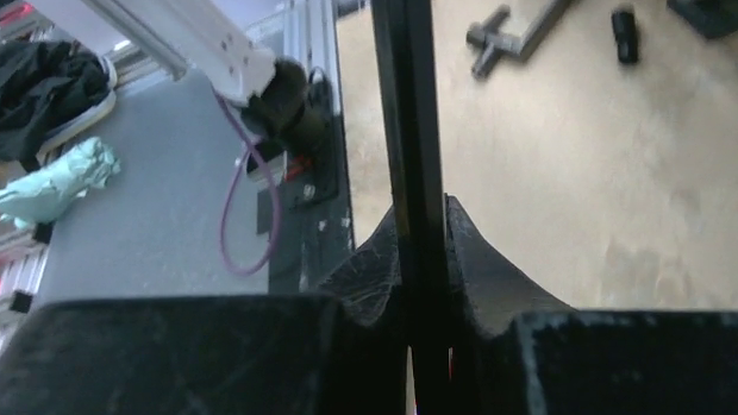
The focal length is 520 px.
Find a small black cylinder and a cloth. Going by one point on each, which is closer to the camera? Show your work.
Small black cylinder: pixel (625, 25), depth ≈ 58.6 cm
Cloth: pixel (43, 87), depth ≈ 82.0 cm
Comparison: 58.6 < 82.0
Answer: small black cylinder
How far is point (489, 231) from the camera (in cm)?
54.0
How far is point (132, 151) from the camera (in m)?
0.828
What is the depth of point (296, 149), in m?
0.654
